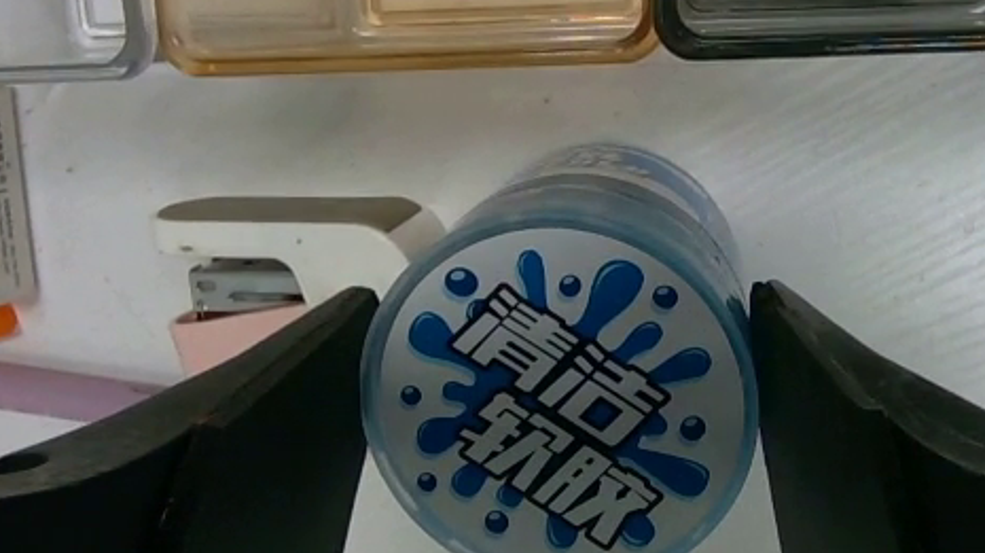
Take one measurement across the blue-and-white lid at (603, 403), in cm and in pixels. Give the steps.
Actual size ≈ 5.9 cm
Endpoints: (365, 403), (755, 403)
Size in the image = 755 − 365 = 390 px
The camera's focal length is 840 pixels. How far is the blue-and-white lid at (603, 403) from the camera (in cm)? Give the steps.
Distance = focal length × actual size / size in the image = 840 × 5.9 / 390 = 12.7 cm
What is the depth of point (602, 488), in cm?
12.6
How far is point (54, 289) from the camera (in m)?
0.221
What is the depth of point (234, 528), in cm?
8.6
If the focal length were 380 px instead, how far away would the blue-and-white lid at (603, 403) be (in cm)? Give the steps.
Distance = focal length × actual size / size in the image = 380 × 5.9 / 390 = 5.7 cm
